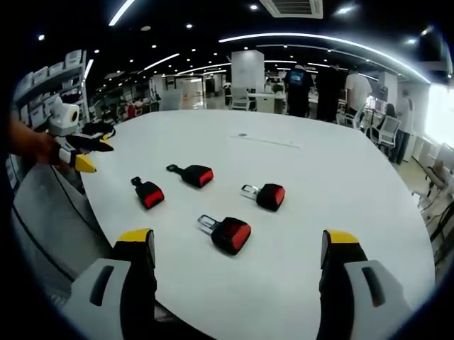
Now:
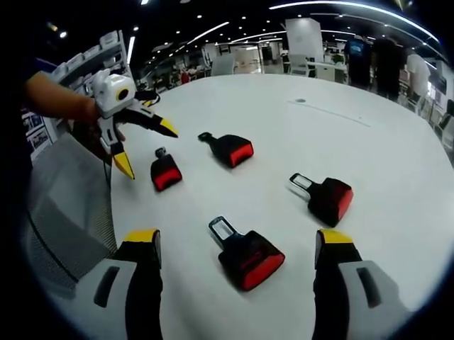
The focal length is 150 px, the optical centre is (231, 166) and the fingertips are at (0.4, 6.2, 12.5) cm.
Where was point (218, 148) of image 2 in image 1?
[187, 175]
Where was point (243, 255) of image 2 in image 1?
[226, 229]
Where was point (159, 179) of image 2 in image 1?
[147, 199]
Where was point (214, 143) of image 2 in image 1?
[182, 172]
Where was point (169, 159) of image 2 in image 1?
[151, 184]
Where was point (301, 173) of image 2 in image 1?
[249, 184]
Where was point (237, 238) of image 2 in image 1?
[218, 224]
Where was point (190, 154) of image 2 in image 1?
[163, 182]
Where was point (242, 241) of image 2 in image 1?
[222, 224]
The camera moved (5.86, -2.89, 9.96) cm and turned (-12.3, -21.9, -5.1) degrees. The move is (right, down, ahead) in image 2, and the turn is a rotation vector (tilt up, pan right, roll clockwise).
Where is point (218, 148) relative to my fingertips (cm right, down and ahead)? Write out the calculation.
Same point in image 1: (187, 175)
Lens distortion: small
Without the rotation = (187, 175) rotated by (12.3, 21.9, 5.1) degrees = (246, 141)
Parallax in x = 246 - 218 = 28 px
Pixels from centre = 246 - 231 = 15 px
Depth = (focal length × move right - pixels from centre × move ahead) / parallax = (150 × 5.86 - 15 × 9.96) / 28 = (879 - 149.4) / 28 = 729.6 / 28 = 26.1 cm
Right of the camera = (x - centre x) × depth / focal length = (218 - 231) × 26.1 / 150 = -2.3 cm
Down from the camera = (y - centre y) × depth / focal length = (148 - 166) × 26.1 / 150 = -3.1 cm
From the fingertips = (right, down, depth) - fingertips = (-2.3, -3.1, 26.1) - (0.4, 6.2, 12.5) = (-2.7, -9.3, 13.6) cm
Is that point where the fingertips would close? no
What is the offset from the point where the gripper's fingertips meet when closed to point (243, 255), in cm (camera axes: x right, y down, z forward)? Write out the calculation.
Same point in image 1: (226, 229)
Lens distortion: too large to triangulate
Estimated depth ≈ 12.0 cm
Right of the camera ≈ 1.0 cm
Down from the camera ≈ 8.3 cm
From the fingertips = (right, down, depth) - fingertips = (1.0, 8.3, 12.0) - (0.4, 6.2, 12.5) = (0.6, 2.1, -0.5) cm
Is that point where the fingertips would close? no
